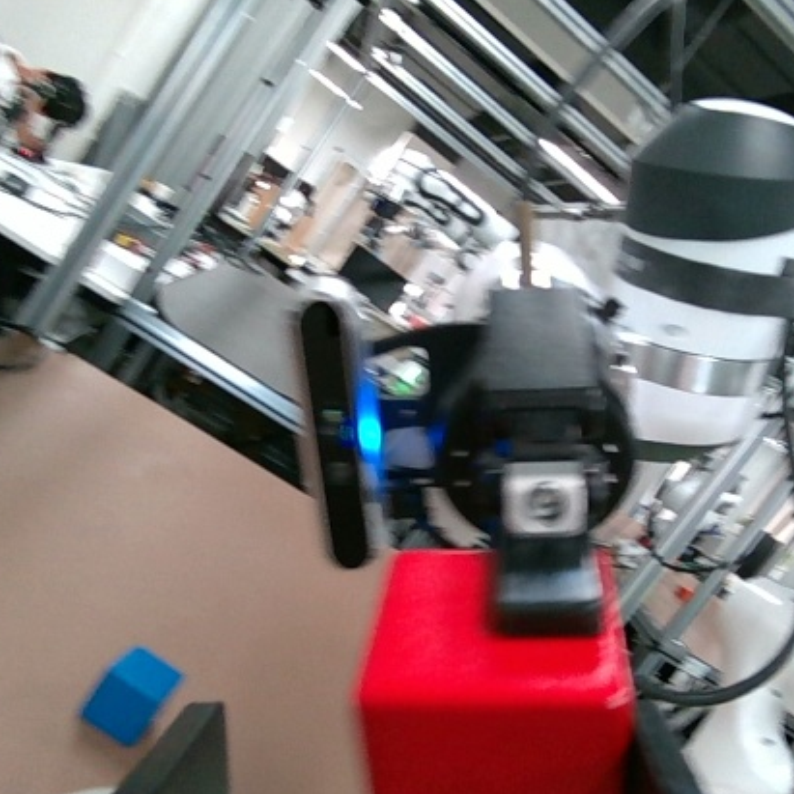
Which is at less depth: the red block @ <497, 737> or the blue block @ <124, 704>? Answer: The red block is nearer the lens.
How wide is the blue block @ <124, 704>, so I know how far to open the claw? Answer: 0.049 m
